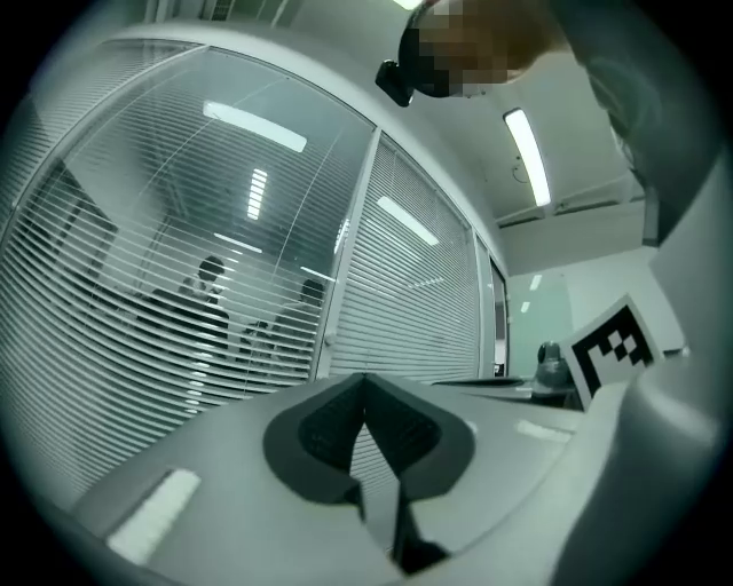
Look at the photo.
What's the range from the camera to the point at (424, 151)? approximately 116.5 centimeters
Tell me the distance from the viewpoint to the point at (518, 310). approximately 191.0 centimeters
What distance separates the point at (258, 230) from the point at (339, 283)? approximately 25.0 centimeters
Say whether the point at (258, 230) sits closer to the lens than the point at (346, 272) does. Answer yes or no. yes
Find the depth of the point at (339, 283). approximately 46.4 centimeters
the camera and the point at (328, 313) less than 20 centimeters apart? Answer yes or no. no
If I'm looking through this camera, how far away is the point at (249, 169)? approximately 36.9 centimeters
